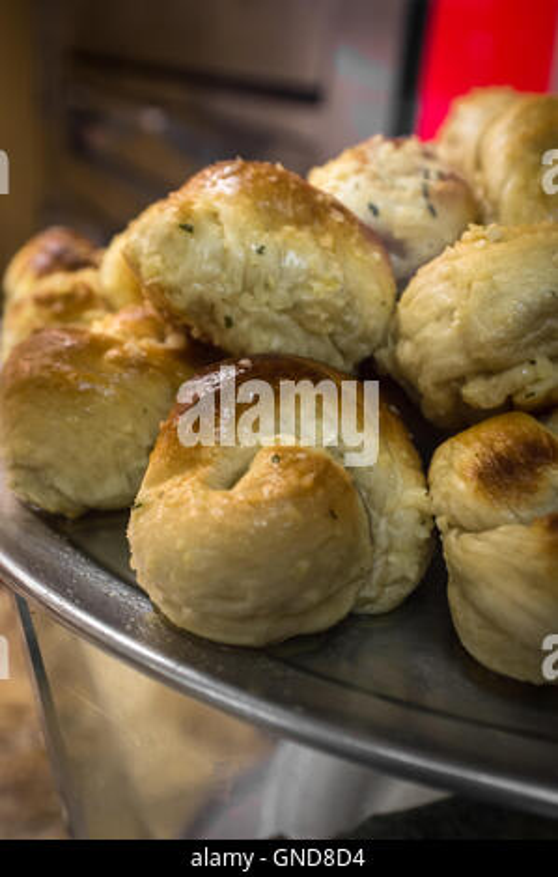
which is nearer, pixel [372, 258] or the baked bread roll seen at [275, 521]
the baked bread roll seen at [275, 521]
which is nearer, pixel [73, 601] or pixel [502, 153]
pixel [73, 601]
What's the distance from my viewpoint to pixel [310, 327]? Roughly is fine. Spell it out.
three hundred fifty-seven millimetres
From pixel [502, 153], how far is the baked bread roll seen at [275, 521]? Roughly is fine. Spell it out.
one hundred forty-five millimetres
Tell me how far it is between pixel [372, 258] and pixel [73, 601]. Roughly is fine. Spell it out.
one hundred twenty-one millimetres
